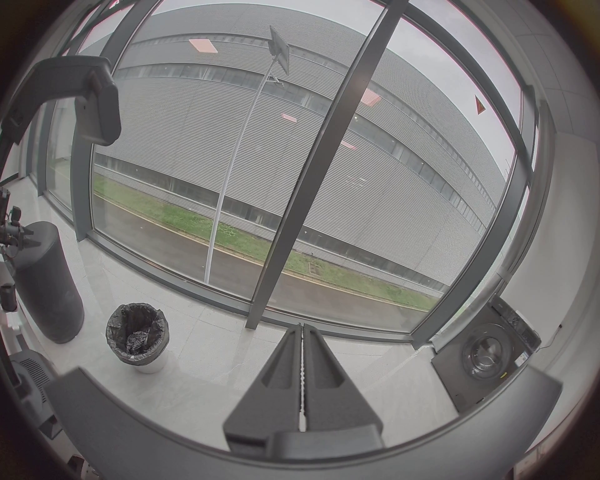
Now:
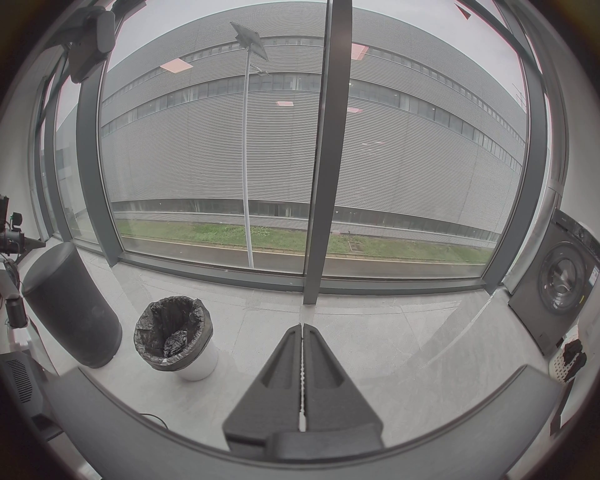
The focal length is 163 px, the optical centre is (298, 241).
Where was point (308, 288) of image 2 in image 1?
[252, 314]
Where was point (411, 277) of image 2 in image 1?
[343, 322]
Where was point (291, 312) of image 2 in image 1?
[234, 332]
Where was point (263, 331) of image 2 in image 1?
[207, 343]
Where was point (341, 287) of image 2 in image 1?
[280, 319]
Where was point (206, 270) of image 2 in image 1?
[167, 275]
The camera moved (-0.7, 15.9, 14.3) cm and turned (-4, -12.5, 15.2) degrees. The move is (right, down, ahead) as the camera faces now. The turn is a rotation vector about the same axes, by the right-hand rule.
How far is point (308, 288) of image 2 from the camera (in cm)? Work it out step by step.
Match in image 1: (252, 314)
Lens distortion: too large to triangulate
Estimated depth ≈ 71.5 cm
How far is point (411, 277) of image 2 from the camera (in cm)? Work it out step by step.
Match in image 1: (343, 322)
Lens distortion: too large to triangulate
Estimated depth ≈ 87.7 cm
